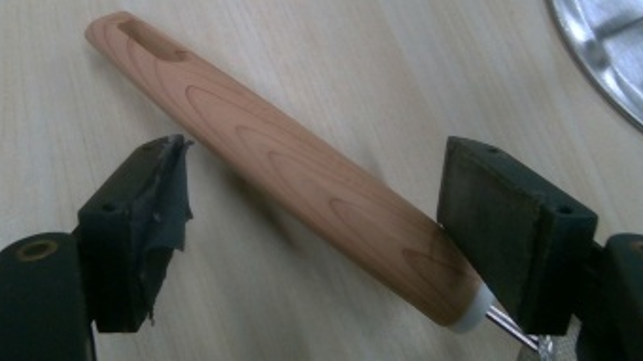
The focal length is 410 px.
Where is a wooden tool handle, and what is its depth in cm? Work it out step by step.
Location: (333, 195)
Endpoints: (97, 19), (474, 301)
Size in pixels = sqrt((474 - 97)^2 + (301 - 19)^2) = 471 px
True size: about 11.3 cm
Depth = focal length * true size / size in pixels = 410 * 11.3 / 471 = 9.8 cm
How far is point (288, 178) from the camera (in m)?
0.095
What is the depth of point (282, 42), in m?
0.132
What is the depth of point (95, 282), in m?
0.064
